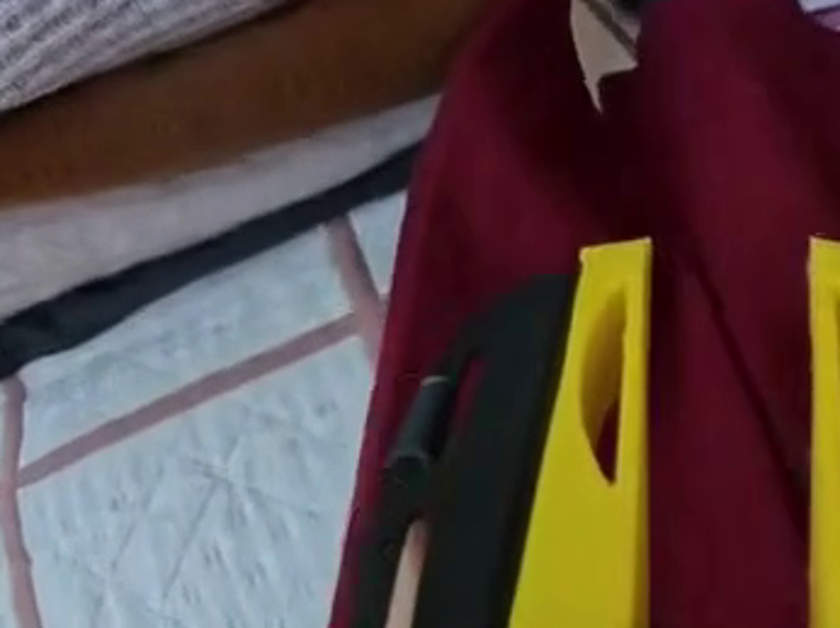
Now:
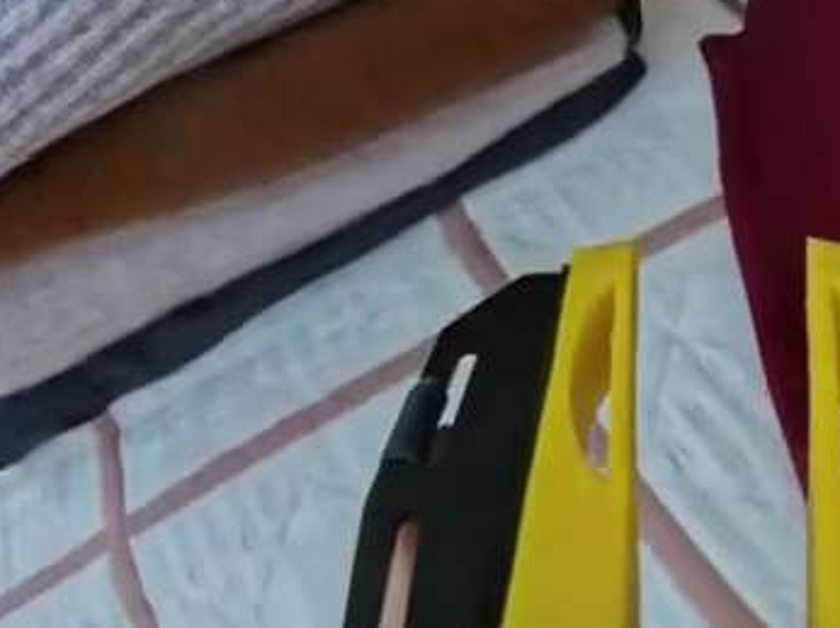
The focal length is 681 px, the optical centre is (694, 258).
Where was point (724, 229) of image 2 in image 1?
hidden
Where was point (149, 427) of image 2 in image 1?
[50, 393]
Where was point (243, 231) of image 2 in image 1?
[144, 222]
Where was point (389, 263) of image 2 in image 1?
[275, 265]
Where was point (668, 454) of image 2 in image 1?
hidden
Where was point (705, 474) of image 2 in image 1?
hidden
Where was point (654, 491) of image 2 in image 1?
hidden
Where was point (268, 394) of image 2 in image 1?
[154, 374]
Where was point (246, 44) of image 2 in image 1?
[155, 54]
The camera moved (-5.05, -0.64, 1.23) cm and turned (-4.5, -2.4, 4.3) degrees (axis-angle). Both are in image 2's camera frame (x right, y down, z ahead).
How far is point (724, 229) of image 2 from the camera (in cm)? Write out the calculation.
In image 1: hidden, so can't triangulate
Depth by eye ≈ 29.1 cm
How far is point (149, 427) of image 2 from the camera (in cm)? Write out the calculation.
In image 1: (50, 393)
Lens distortion: too large to triangulate
Depth by eye ≈ 23.5 cm
